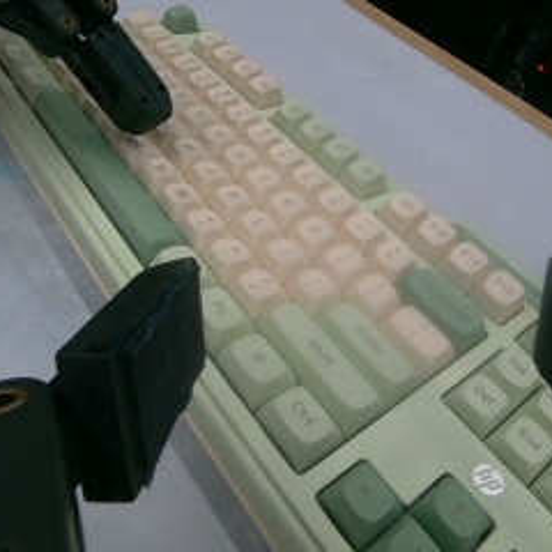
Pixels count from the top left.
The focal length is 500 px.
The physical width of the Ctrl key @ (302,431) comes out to 2.2 centimeters.
